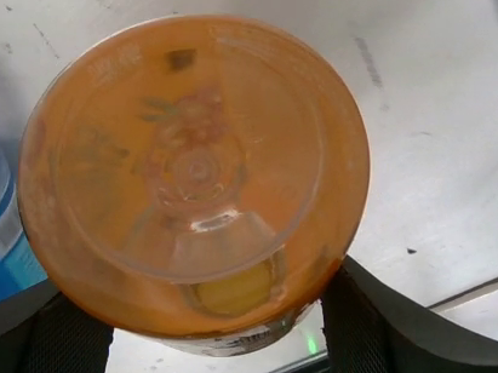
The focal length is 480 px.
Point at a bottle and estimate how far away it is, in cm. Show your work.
Location: (194, 168)
Edges: (30, 119), (353, 232)
Size in the image = √((353 − 30)² + (232 − 119)²) = 342 px
Real size ≈ 7.5 cm
Distance = focal length × real size / size in the image = 480 × 7.5 / 342 = 10.5 cm
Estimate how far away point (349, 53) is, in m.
0.203
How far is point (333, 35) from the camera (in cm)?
19.6
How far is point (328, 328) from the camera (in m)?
0.133
